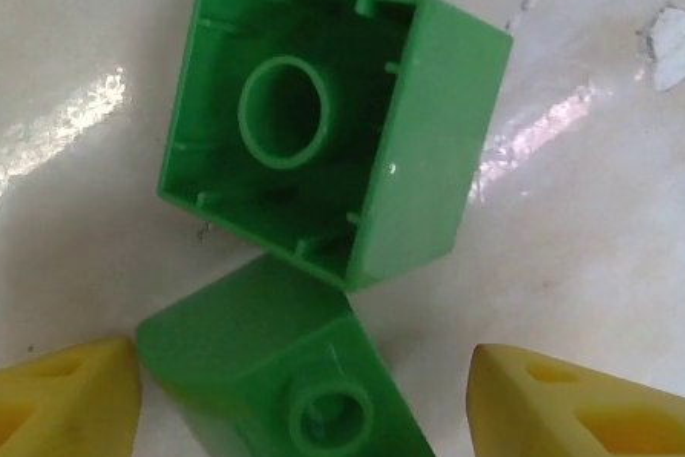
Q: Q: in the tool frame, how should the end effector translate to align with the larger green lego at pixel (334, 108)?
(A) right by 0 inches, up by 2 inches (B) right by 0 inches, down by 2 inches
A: A
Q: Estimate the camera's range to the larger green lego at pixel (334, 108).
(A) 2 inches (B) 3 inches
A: B
